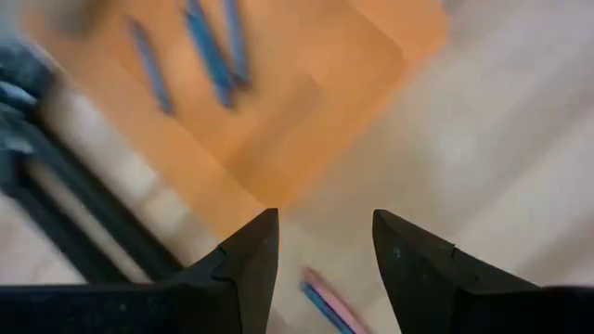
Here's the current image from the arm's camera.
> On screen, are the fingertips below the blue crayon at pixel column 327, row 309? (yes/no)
No.
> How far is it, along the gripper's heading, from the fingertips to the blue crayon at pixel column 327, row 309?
Close to 9.9 centimetres.
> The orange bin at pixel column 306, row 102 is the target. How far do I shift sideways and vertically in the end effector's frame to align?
Go 0.5 centimetres left and 2.4 centimetres up.
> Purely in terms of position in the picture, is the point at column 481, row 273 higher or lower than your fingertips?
The point at column 481, row 273 is lower in the picture.
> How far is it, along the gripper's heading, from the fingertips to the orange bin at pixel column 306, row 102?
Close to 14.7 centimetres.
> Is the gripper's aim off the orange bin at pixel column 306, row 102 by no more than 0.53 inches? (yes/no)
No
